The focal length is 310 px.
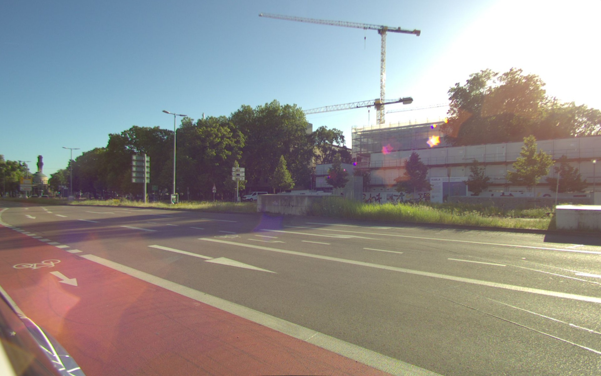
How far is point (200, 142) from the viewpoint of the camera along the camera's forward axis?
65844mm

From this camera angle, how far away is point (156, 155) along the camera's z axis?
7960 cm

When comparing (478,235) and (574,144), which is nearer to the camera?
(478,235)

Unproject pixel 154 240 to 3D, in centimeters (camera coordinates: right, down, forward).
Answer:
(-442, 163, 975)

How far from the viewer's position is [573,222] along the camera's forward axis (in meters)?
9.70

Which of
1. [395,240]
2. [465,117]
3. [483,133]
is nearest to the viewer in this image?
[395,240]

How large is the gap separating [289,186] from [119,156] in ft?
193

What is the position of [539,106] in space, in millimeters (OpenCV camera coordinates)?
(37002, -11848, 47419)

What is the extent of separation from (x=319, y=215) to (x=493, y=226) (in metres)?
7.55

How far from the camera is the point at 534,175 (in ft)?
78.2

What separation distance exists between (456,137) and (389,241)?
6307 centimetres

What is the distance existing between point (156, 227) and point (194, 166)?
4881 centimetres

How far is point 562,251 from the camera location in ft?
23.2

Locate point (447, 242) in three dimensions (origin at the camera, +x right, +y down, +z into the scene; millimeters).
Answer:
(4162, 1467, 8558)

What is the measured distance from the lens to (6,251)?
8.21 m

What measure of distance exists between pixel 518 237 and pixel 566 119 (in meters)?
51.5

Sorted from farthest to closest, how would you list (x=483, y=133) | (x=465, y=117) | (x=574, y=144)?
(x=465, y=117), (x=483, y=133), (x=574, y=144)

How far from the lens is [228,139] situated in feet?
220

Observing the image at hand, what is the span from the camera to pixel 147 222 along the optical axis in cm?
1605

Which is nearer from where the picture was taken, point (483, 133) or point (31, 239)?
point (31, 239)

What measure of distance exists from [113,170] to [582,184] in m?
90.2

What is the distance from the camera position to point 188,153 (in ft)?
209

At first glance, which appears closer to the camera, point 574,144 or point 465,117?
point 574,144
